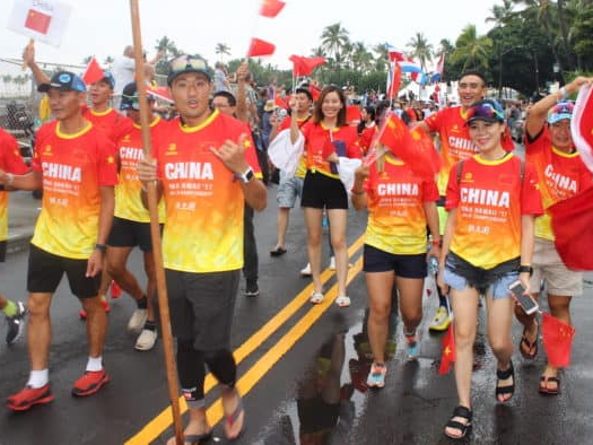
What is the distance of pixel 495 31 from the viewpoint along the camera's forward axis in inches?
3123

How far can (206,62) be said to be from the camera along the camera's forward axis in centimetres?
386

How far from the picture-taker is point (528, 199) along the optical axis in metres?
4.22

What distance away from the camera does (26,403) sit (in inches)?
169

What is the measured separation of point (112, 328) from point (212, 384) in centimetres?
159

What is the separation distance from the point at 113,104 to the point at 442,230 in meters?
8.92

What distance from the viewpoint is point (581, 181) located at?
4743 mm

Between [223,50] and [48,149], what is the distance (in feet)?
73.6

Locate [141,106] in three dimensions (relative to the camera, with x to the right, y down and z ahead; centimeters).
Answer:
(-75, -56, 333)

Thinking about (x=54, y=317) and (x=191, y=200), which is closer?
(x=191, y=200)

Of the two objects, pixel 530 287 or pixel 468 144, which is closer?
pixel 530 287

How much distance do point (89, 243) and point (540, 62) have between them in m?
76.0

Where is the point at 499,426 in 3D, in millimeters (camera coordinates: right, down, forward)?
(1250, 1254, 4315)

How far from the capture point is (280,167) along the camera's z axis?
18.2ft

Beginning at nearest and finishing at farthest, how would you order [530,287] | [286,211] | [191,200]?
1. [191,200]
2. [530,287]
3. [286,211]

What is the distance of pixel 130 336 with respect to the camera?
578 centimetres

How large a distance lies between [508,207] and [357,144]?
2.70 meters

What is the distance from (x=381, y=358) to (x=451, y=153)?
2.35 metres

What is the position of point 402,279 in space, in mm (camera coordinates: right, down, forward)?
(740, 398, 4870)

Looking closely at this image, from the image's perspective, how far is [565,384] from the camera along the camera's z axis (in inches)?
196

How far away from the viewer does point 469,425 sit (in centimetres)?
418

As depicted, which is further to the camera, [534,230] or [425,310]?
[425,310]

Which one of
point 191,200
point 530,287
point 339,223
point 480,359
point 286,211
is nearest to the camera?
point 191,200
